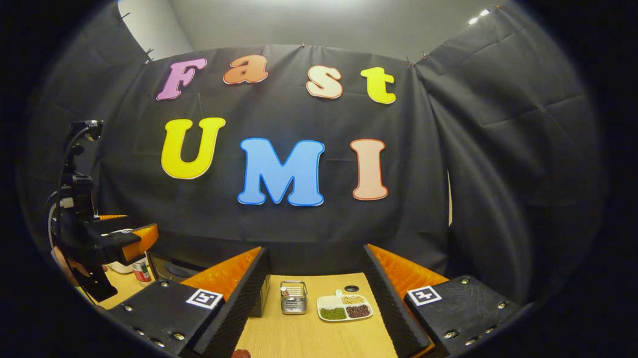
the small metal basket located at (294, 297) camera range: 18.5in
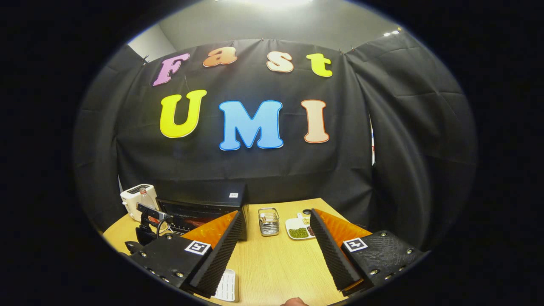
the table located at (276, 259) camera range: 12.1in
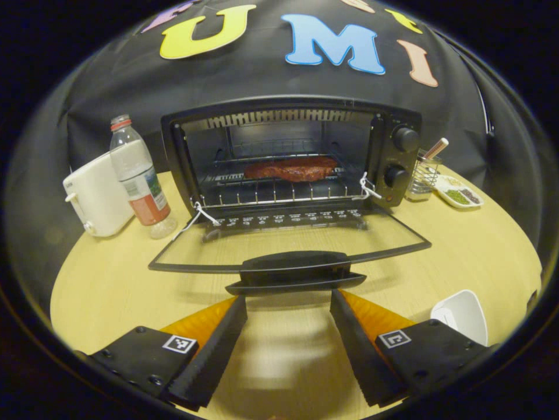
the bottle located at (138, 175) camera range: 8.2in
